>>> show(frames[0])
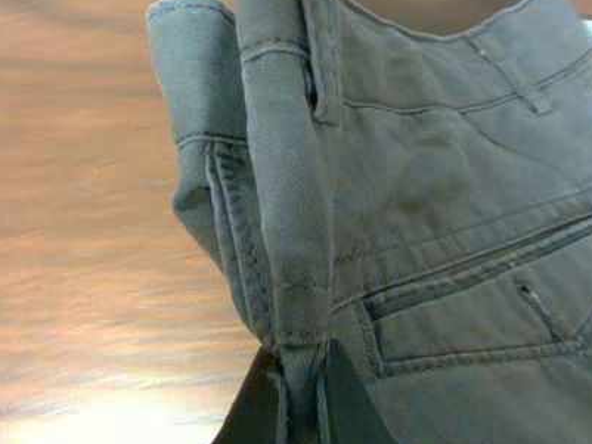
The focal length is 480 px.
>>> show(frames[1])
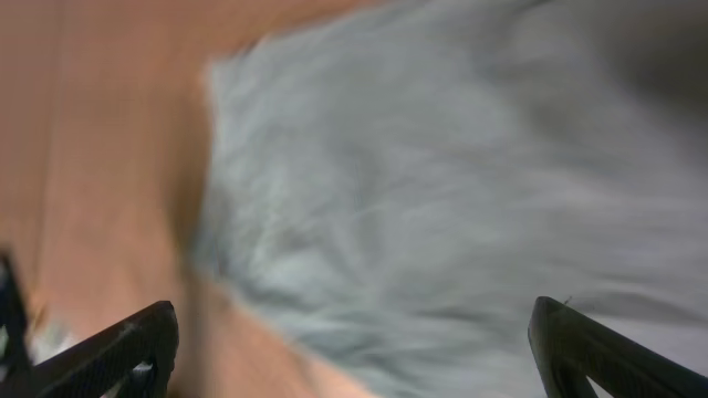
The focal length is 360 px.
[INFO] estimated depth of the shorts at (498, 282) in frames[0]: 22.2 cm
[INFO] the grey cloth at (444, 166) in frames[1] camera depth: 24.5 cm
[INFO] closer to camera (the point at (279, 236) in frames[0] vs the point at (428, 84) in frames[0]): the point at (279, 236) in frames[0]
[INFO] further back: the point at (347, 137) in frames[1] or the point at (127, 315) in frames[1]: the point at (127, 315) in frames[1]
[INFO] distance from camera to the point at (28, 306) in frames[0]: 21.3 cm
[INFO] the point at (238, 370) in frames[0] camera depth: 21.8 cm
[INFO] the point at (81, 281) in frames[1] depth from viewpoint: 60.4 cm
